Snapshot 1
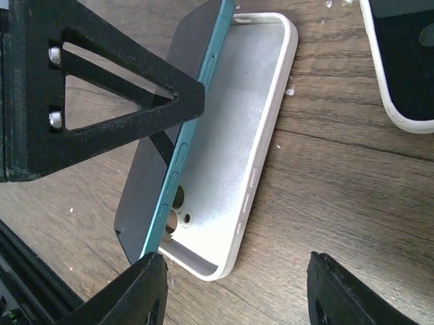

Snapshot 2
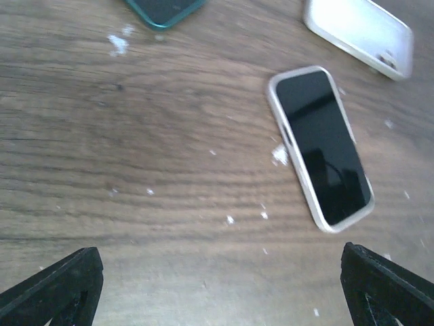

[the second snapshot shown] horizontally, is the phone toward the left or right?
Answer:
right
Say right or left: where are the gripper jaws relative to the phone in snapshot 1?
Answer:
right
